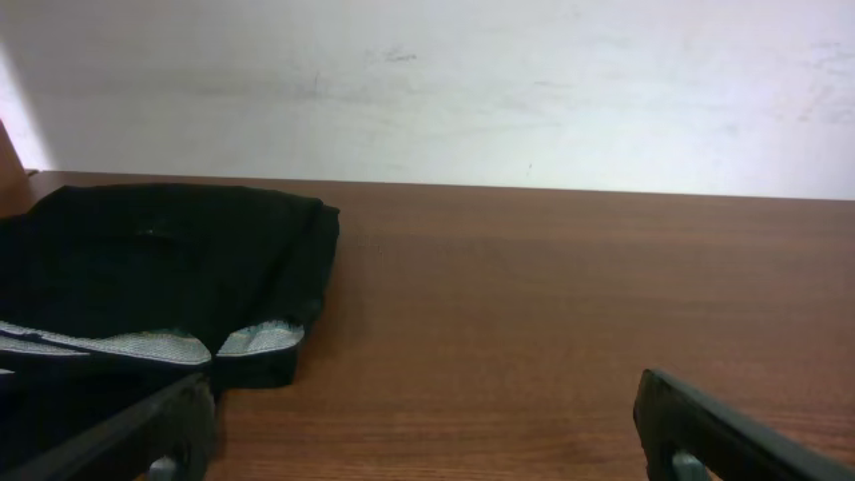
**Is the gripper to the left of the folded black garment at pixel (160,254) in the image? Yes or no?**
No

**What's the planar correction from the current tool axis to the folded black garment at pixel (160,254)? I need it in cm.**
left 20.0, down 7.8

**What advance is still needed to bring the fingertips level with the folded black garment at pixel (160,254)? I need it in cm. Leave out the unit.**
21.2

